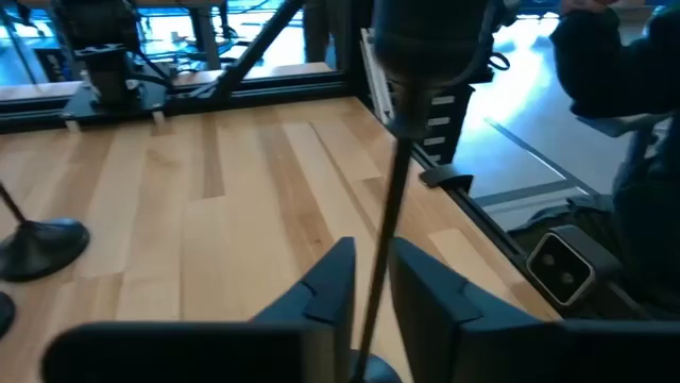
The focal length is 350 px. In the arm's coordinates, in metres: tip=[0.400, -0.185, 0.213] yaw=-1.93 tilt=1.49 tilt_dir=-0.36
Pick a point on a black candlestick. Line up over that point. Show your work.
Black candlestick: at (46, 244)
Going straight down, the gripper lands at: (374, 255)
Error right in the image ≈ -0.269 m
Error up in the image ≈ 0.160 m
Image right, in the arm's axes = (cos(yaw), sin(yaw)) = (cos(-1.93), sin(-1.93)) = (-0.352, -0.936)
Image up, in the arm's axes = (-sin(yaw), cos(yaw)) = (0.936, -0.352)
Move = error right × image right + error up × image up = -0.269 × (-0.352, -0.936) + 0.160 × (0.936, -0.352) = (0.244, 0.195) m
New position = tip + move = (0.400, -0.185) + (0.244, 0.195) = (0.644, 0.010) m
Distance to move = √(0.244² + 0.195²) = 0.312 m
Lined up already (within 0.02 m)? 0.312 ≥ 0.02, so no
